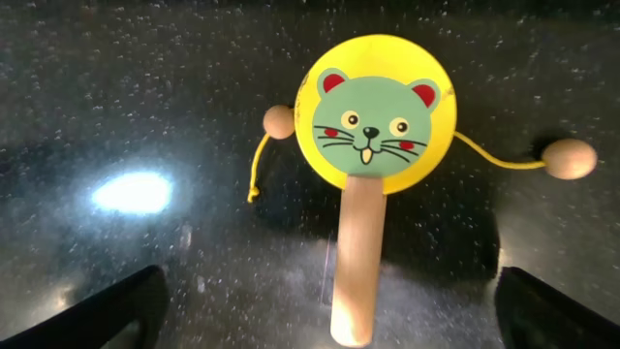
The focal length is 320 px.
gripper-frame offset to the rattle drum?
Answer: Right: 0.018 metres, up: 0.049 metres and forward: 0.020 metres
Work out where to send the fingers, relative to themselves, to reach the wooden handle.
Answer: Right: 0.014 metres, up: 0.007 metres and forward: 0.005 metres
